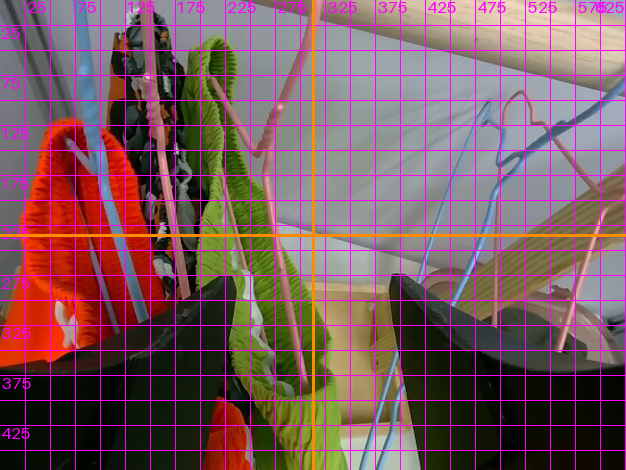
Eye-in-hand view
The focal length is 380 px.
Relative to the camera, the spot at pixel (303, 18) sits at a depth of 41 cm.
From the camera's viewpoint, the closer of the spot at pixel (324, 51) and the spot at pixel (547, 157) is the spot at pixel (324, 51).
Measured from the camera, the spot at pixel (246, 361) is 22 cm away.
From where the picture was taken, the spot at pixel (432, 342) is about 10 cm away.
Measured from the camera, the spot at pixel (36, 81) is 53 cm away.
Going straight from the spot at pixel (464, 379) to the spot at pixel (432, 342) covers 2 cm.
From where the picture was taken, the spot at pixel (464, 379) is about 8 cm away.
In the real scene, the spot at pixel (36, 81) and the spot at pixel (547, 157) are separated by 70 cm, point to point.
